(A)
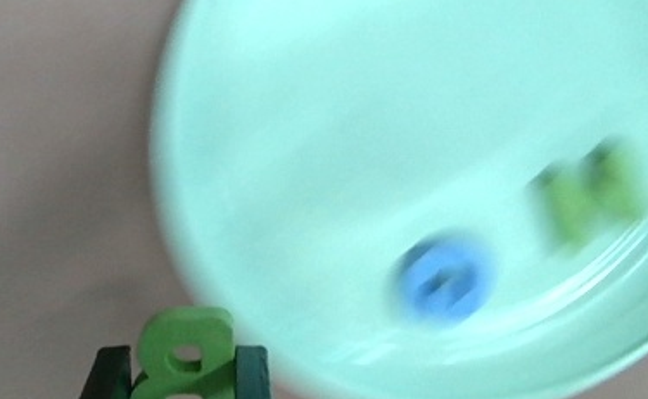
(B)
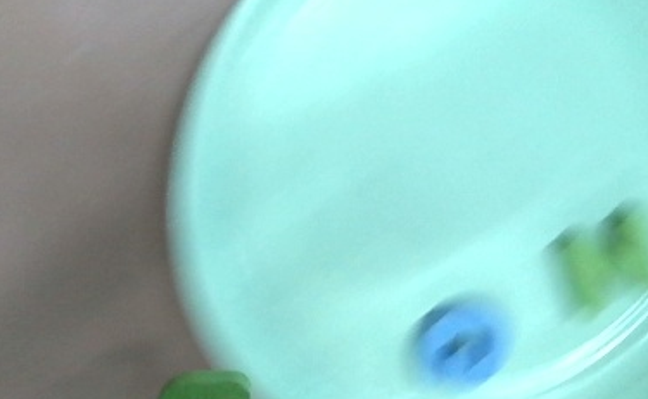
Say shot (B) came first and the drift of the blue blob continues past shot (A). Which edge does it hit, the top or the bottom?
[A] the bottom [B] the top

[B] the top

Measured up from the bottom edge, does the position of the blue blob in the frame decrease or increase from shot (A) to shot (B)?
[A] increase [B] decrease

[B] decrease

